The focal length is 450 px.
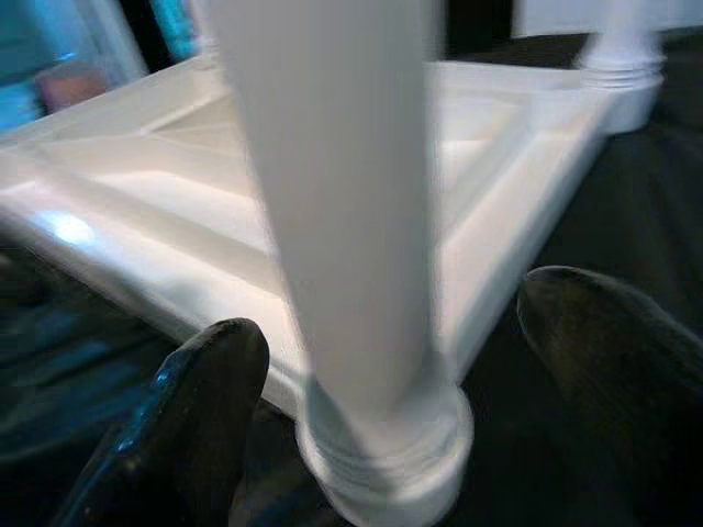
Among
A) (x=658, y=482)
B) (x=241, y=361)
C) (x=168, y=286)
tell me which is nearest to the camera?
(x=658, y=482)

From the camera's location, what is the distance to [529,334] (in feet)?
0.32

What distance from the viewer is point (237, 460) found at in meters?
0.08

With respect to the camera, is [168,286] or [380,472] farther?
[168,286]

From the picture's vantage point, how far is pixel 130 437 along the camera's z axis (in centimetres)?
6.1

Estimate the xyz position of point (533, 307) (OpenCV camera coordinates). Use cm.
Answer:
(3.9, 1.1, 9.4)

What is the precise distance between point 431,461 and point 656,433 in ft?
0.17

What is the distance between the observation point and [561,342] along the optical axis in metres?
0.09

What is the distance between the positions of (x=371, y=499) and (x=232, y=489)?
3.9 cm

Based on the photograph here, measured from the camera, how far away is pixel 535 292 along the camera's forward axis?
3.73 inches

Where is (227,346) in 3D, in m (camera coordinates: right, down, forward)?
(-0.023, 0.017, 0.084)

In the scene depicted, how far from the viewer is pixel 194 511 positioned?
2.63 inches

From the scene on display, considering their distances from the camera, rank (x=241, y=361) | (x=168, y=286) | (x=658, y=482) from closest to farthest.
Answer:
(x=658, y=482)
(x=241, y=361)
(x=168, y=286)

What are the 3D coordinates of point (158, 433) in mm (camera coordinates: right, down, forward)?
(-27, 24, 62)

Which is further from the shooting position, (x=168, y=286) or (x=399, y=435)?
(x=168, y=286)

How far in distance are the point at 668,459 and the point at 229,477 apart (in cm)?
6.7

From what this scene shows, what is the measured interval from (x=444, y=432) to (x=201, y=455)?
2.33 inches

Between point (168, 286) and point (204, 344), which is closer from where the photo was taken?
point (204, 344)

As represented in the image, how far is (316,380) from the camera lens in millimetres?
100

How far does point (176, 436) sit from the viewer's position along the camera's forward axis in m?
0.06

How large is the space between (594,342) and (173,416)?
70mm

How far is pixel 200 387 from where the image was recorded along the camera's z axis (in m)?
0.07
